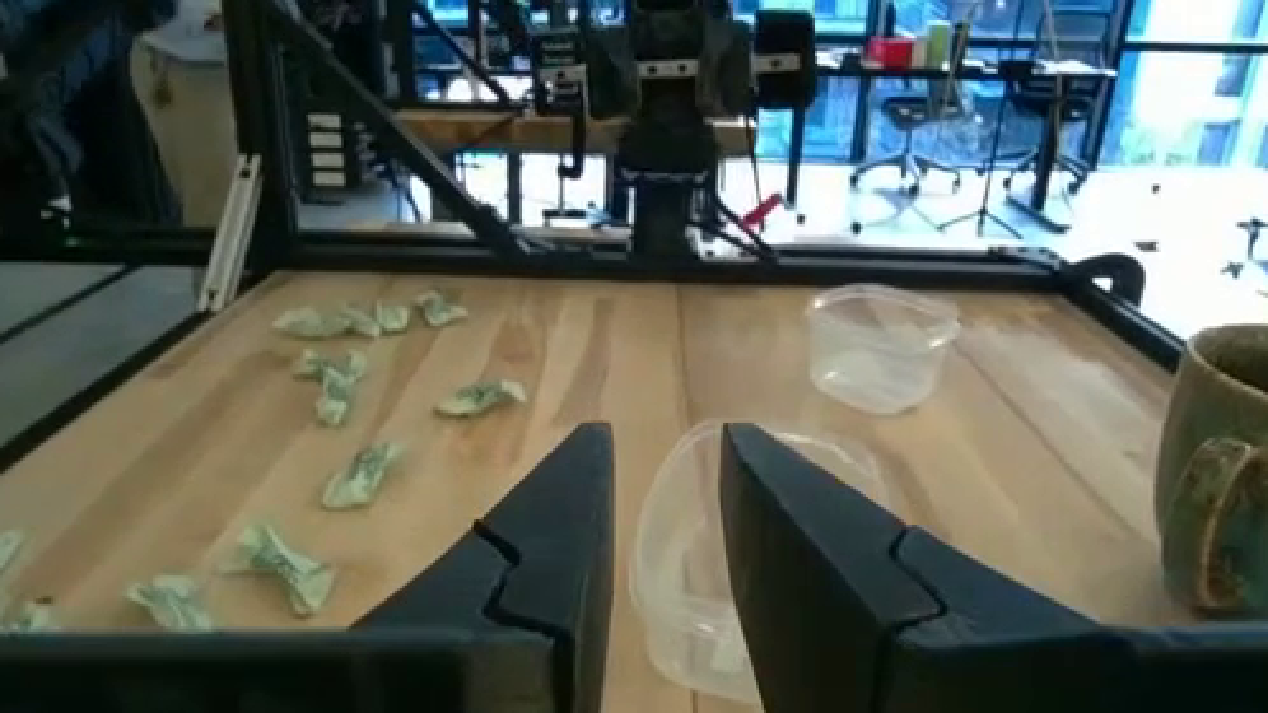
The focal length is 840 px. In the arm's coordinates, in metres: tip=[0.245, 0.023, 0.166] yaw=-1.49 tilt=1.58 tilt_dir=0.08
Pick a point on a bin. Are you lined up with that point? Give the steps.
Bin: at (683, 566)
Where the gripper would land if lowered straight down: below the picture
Gap right in the picture ~ 0.021 m
Gap up in the picture ~ 0.222 m
Picture right, in the arm's axes = (cos(yaw), sin(yaw)) = (cos(-1.49), sin(-1.49)) = (0.081, -0.997)
Picture up, in the arm's axes = (-sin(yaw), cos(yaw)) = (0.997, 0.081)
Move = gap right * picture right + gap up * picture up = 0.021 * (0.081, -0.997) + 0.222 * (0.997, 0.081) = (0.223, -0.003) m
New position = tip + move = (0.245, 0.023) + (0.223, -0.003) = (0.468, 0.020) m
Distance to move = sqrt(0.223**2 + (-0.003)**2) = 0.223 m
Lined up (within 0.02 m)? 0.223 >= 0.02, so no
